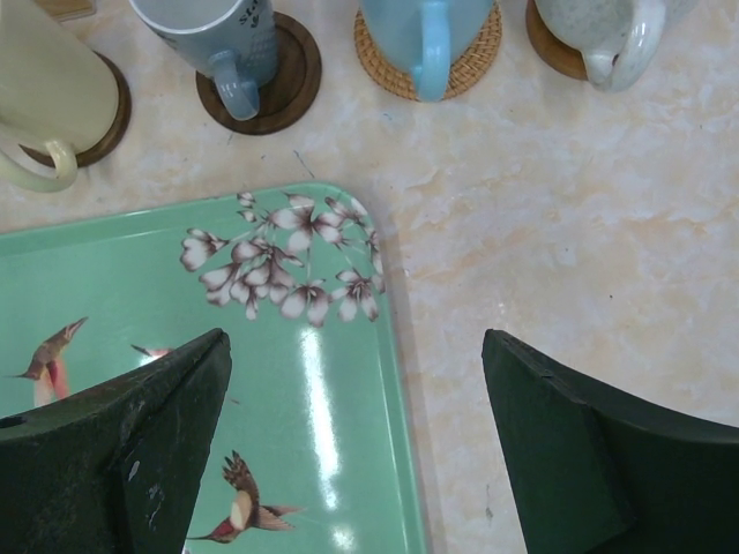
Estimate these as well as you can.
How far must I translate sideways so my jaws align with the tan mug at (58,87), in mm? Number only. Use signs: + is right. -181
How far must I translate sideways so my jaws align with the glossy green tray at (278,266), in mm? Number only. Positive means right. -57
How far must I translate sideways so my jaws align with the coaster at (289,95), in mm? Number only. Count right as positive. -51
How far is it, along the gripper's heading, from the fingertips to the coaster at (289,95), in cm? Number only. 21.7
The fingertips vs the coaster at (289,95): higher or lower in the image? lower
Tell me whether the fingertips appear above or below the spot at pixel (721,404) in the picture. above
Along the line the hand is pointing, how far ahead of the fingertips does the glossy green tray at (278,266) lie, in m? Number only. 0.123
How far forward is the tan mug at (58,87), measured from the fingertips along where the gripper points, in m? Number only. 0.180
